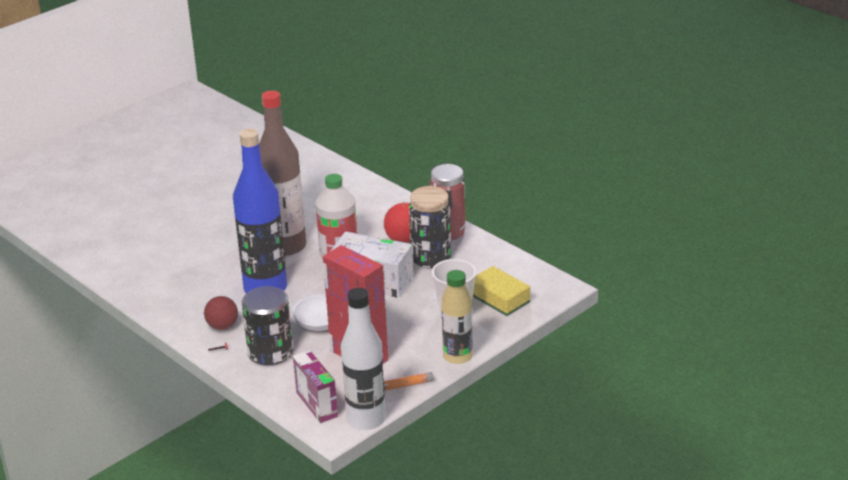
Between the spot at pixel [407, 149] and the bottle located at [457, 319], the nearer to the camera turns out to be the bottle located at [457, 319].
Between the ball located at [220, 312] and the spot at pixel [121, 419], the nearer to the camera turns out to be the ball located at [220, 312].
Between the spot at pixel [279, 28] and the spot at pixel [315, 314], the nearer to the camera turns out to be the spot at pixel [315, 314].
